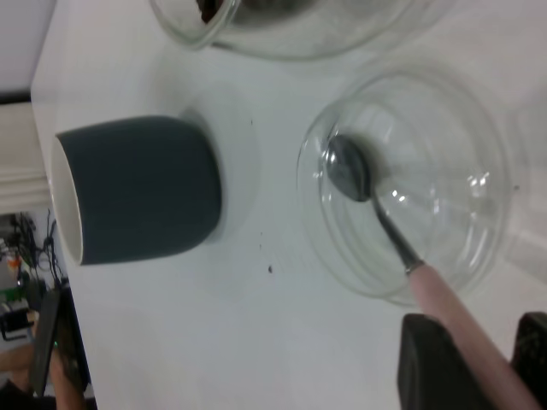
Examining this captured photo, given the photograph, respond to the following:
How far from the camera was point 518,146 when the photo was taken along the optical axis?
162mm

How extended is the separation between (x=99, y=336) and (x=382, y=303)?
628mm

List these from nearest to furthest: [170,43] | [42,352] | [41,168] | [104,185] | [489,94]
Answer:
[489,94]
[104,185]
[170,43]
[41,168]
[42,352]

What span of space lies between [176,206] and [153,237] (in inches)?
0.92

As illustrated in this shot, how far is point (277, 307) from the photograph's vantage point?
30.5 cm

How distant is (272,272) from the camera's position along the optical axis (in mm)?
302

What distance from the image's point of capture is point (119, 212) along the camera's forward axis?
0.296 m

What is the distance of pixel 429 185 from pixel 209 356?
27.1cm

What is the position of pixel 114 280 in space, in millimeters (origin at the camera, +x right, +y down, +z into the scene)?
(-185, 85, 625)

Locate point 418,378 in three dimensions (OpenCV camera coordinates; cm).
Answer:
(2.7, 3.1, 9.5)

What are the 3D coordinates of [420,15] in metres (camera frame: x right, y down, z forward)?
(0.053, -0.068, 0.184)

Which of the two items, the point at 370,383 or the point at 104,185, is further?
the point at 104,185

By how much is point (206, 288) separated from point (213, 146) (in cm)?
11.4

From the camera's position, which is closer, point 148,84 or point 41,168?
point 148,84

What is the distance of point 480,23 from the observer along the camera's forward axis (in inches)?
6.49

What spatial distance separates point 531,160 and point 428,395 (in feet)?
0.324

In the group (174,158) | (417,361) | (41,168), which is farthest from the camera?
(41,168)

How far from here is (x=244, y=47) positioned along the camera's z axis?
28.4 cm

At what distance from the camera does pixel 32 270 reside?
196.5cm

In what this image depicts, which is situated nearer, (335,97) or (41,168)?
(335,97)

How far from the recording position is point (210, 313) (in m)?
0.392

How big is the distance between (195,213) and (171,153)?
4.0cm

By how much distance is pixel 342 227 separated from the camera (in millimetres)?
240
